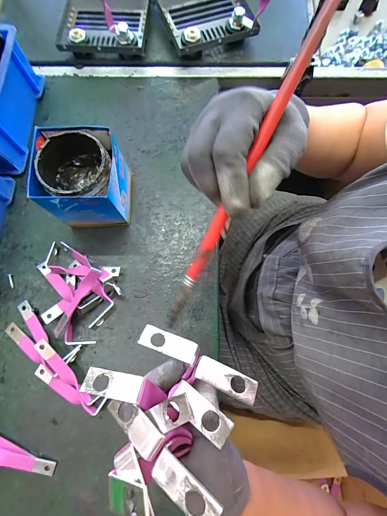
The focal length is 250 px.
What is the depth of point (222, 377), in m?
0.157
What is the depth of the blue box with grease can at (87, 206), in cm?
33.9
